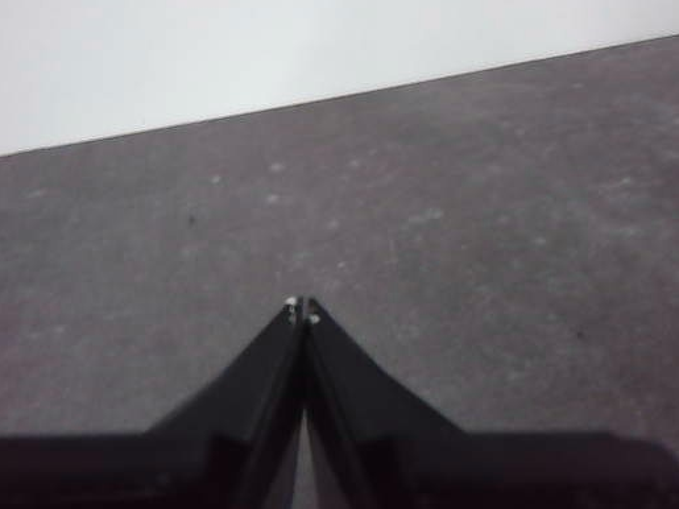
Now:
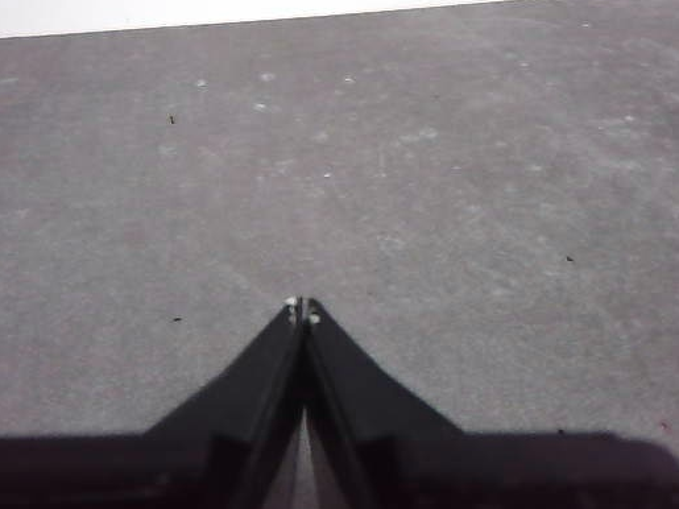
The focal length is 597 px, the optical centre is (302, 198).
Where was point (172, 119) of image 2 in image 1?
[191, 219]
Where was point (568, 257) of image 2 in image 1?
[579, 333]
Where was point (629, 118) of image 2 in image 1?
[627, 180]
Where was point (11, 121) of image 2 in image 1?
[42, 236]
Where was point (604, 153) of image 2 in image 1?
[605, 220]
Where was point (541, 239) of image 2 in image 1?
[551, 316]
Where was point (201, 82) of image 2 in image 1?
[216, 178]
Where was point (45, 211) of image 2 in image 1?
[80, 326]
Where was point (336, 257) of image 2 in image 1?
hidden
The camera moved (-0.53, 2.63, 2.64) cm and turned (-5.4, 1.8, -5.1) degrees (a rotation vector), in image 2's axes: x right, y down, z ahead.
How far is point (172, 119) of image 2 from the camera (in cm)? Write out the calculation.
Same point in image 1: (191, 219)
Lens distortion: small
Corrected for the turn = (191, 219) rotated by (5.4, -1.8, 5.1) degrees = (172, 152)
Disparity in y = 152 − 119 = 33 px
Pixels from centre = 152 − 198 = -46 px
Depth = (focal length × move down − pixels from centre × move ahead) ÷ disparity = (597 × 2.63 − (-46) × 2.64) ÷ 33 = (1570.11 − (-121.44)) ÷ 33 = 1691.55 ÷ 33 = 51.3 cm
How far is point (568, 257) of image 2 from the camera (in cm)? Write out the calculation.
Same point in image 1: (579, 333)
Lens distortion: small
Corrected for the turn = (579, 333) rotated by (5.4, -1.8, 5.1) degrees = (542, 296)
Disparity in y = 296 − 257 = 39 px
Pixels from centre = 296 − 198 = 98 px
Depth = (focal length × move down − pixels from centre × move ahead) ÷ disparity = (597 × 2.63 − 98 × 2.64) ÷ 39 = (1570.11 − 258.72) ÷ 39 = 1311.39 ÷ 39 = 33.6 cm
